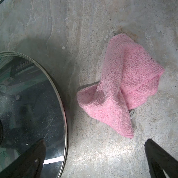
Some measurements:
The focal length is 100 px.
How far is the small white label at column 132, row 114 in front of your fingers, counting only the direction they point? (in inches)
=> 4.4
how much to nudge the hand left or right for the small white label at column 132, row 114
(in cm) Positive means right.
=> 8.4
